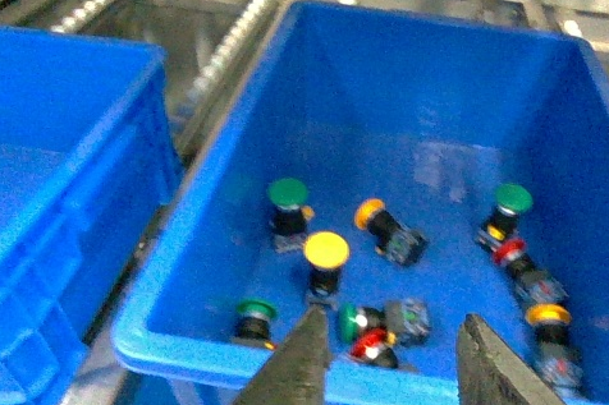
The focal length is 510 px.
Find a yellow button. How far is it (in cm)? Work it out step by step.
Pixel: (326, 249)
Endpoints: (303, 250), (348, 250)
Span in the image = 348 - 303 = 45 px
Real span ≈ 4.0 cm
Depth = focal length · real span / span in the image = 510 · 4.0 / 45 = 45.3 cm
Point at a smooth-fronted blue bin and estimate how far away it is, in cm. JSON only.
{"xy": [10, 313], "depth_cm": 33.1}
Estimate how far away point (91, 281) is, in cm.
41.9
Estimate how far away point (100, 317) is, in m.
0.438
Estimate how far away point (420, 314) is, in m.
0.459
